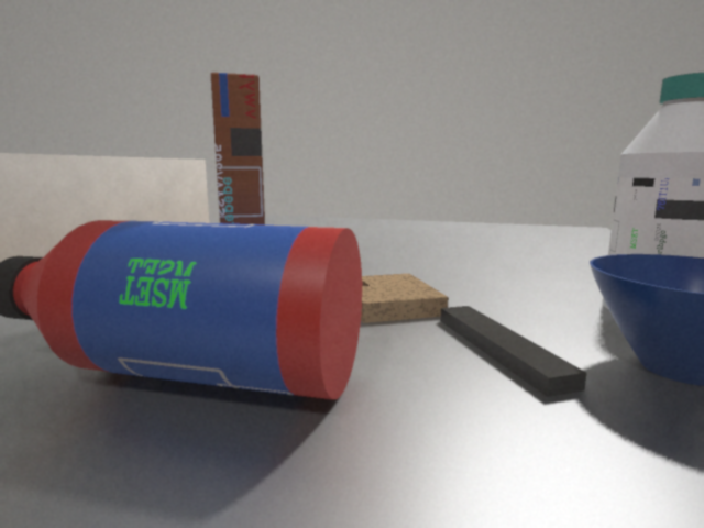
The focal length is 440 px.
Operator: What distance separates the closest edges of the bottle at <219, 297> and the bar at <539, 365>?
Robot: about 6.2 cm
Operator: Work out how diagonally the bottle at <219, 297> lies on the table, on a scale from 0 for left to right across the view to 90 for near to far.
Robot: about 13°
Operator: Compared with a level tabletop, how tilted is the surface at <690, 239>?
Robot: about 90°
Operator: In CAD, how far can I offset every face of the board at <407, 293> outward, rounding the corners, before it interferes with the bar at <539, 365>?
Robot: about 0.8 cm
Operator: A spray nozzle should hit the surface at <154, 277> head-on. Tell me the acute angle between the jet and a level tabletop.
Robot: about 30°
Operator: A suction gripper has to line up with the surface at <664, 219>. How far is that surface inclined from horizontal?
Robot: about 90°
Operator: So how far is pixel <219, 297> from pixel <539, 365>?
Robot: about 13.3 cm
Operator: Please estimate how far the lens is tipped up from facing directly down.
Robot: about 78°
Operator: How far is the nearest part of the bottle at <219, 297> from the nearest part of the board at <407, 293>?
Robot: about 4.9 cm
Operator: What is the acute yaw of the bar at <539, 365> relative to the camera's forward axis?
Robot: about 16°
